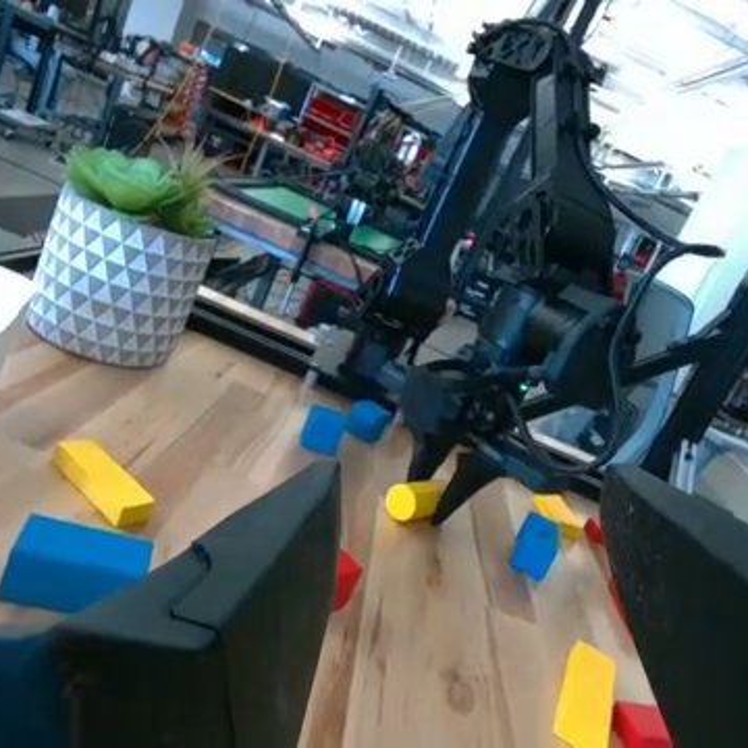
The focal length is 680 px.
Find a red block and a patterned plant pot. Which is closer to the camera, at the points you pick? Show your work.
Red block: pixel (636, 717), depth ≈ 41.6 cm
Patterned plant pot: pixel (119, 273), depth ≈ 55.2 cm
Depths: 41.6 < 55.2
Closer: red block
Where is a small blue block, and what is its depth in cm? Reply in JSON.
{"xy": [73, 562], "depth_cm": 31.3}
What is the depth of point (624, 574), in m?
0.10
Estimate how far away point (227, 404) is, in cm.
61.8
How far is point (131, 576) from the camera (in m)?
0.32
